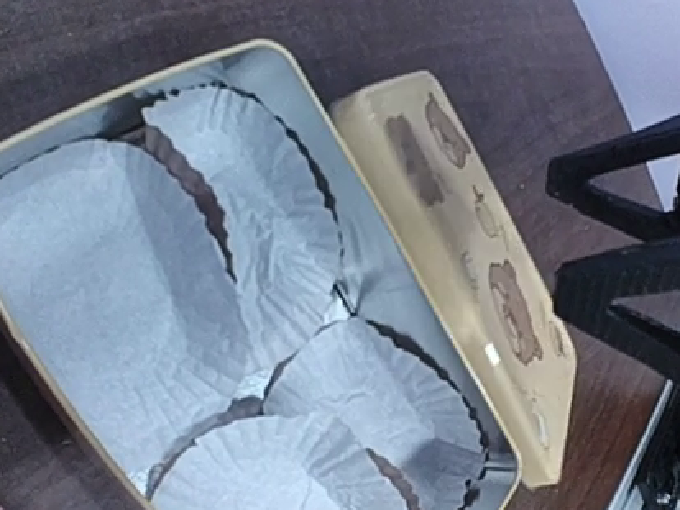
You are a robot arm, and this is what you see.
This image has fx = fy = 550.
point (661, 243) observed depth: 125 millimetres.
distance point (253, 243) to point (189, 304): 35 millimetres.
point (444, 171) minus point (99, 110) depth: 109 millimetres.
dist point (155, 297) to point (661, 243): 152 millimetres.
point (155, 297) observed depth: 175 millimetres.
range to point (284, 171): 199 millimetres.
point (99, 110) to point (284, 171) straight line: 74 millimetres.
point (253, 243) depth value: 197 millimetres.
